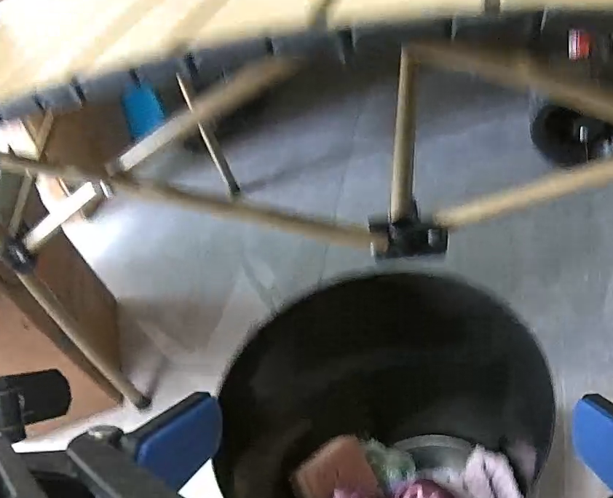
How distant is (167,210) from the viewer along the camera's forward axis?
1.00m

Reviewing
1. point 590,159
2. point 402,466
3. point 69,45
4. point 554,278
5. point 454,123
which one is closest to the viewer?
point 69,45

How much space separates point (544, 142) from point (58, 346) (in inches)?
28.60

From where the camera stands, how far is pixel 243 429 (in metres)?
0.37

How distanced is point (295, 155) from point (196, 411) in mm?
901

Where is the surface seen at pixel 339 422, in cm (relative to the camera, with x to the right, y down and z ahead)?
(2.7, 15.7, 47.5)

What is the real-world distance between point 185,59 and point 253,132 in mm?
925

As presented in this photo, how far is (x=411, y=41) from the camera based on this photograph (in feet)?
0.52

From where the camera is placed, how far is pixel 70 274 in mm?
722

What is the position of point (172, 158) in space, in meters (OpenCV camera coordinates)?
(-0.293, -0.193, 1.133)

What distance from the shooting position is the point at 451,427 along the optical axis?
0.51m

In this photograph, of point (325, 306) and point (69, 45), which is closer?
point (69, 45)

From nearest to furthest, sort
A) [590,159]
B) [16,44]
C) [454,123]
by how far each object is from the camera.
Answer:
[16,44]
[590,159]
[454,123]

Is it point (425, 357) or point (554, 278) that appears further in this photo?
point (554, 278)

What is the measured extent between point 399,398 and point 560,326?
0.834ft

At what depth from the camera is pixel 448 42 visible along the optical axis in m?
0.16

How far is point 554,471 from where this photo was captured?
485 millimetres

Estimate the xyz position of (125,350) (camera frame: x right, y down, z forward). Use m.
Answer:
(-0.281, 0.151, 0.789)

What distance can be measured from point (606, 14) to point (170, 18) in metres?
0.18

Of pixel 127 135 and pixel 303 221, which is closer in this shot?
pixel 303 221

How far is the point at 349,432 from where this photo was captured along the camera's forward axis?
49.4 cm

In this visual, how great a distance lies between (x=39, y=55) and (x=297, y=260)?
1.862 ft

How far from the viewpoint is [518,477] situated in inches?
17.88
